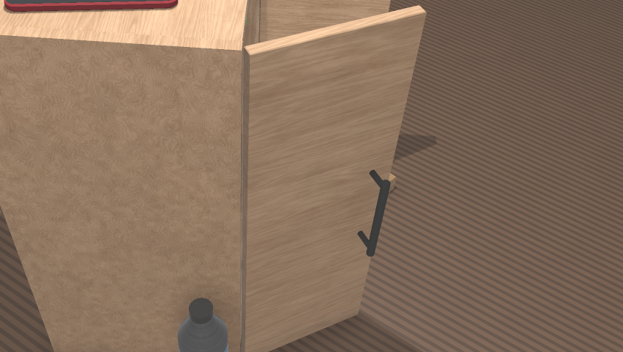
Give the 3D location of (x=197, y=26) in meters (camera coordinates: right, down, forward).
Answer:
(-0.108, -0.142, 0.659)

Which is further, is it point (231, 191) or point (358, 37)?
point (231, 191)

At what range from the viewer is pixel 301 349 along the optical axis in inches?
41.75

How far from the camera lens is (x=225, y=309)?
944 mm

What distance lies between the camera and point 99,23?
0.649 meters

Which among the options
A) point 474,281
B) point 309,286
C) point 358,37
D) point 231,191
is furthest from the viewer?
point 474,281

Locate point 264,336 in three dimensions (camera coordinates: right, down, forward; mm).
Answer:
(-68, 234, 1013)

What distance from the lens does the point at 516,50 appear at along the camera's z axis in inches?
65.11

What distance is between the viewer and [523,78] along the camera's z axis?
158.0 cm

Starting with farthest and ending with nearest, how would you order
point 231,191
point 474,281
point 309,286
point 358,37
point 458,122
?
1. point 458,122
2. point 474,281
3. point 309,286
4. point 231,191
5. point 358,37

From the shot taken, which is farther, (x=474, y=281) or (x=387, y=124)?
(x=474, y=281)

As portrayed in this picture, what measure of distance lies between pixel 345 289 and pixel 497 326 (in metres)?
0.270

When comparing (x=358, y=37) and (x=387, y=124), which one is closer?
(x=358, y=37)

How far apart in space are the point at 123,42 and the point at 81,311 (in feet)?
1.514

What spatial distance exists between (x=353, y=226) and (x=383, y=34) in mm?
305

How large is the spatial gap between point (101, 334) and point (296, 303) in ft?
0.917

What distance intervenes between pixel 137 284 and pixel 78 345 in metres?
0.191

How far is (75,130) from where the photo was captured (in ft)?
2.325

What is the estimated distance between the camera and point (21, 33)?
2.064 feet

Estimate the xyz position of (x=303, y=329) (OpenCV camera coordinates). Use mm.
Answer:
(-13, 233, 1055)

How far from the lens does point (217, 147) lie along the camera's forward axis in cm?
72.5

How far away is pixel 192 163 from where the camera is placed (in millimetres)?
742

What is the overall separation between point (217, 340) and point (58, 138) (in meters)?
0.337
